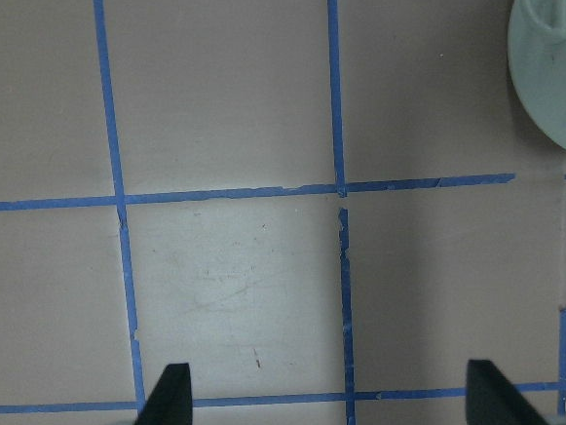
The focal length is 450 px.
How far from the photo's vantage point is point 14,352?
0.523m

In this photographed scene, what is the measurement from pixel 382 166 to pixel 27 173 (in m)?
0.382

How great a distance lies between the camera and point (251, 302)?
504mm

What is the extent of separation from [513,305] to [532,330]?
3.7 cm

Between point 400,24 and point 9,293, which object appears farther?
point 9,293

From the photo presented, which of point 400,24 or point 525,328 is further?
point 525,328

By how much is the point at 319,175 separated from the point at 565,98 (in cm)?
23.5

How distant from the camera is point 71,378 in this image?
0.525 m

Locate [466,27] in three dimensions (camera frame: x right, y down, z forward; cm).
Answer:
(18.7, -18.8, 45.3)

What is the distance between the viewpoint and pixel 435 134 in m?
0.470

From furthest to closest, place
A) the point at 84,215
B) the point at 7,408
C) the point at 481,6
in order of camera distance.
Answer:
1. the point at 7,408
2. the point at 84,215
3. the point at 481,6

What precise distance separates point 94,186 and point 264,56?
0.751 feet

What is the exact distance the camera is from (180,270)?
501mm

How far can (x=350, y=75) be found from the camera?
464 mm

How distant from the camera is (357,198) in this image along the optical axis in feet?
1.584

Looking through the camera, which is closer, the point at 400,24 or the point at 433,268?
the point at 400,24

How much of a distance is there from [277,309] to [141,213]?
0.182m

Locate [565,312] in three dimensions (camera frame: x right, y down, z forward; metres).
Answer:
(0.313, 0.111, 0.493)

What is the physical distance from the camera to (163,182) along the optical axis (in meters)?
0.488

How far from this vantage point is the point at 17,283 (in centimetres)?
51.0

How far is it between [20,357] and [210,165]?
0.314 meters

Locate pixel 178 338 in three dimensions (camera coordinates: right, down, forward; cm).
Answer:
(-11.8, 14.3, 51.3)

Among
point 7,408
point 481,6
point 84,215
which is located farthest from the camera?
point 7,408
